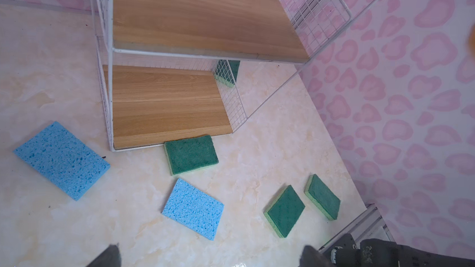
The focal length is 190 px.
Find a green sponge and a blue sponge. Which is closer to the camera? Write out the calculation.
Green sponge: pixel (319, 193), depth ~ 55.2 cm
Blue sponge: pixel (56, 154), depth ~ 32.1 cm
Compare the depths: 32.1 < 55.2
Answer: blue sponge
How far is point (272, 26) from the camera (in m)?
0.296
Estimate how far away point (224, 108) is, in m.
0.521
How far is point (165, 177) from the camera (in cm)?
40.1
